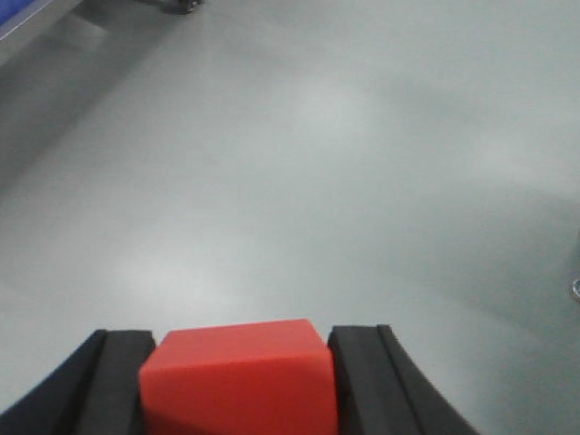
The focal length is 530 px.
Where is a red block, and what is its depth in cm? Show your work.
Pixel: (239, 398)
Opposite edges: (147, 429), (336, 413)
Size in pixels = √((336 − 147)² + (429 − 413)²) = 190 px
True size ≈ 3.6 cm
Distance = focal length × true size / size in pixels = 530 × 3.6 / 190 = 10.0 cm
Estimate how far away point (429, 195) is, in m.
1.464
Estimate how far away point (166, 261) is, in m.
1.325
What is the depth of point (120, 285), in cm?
128.0
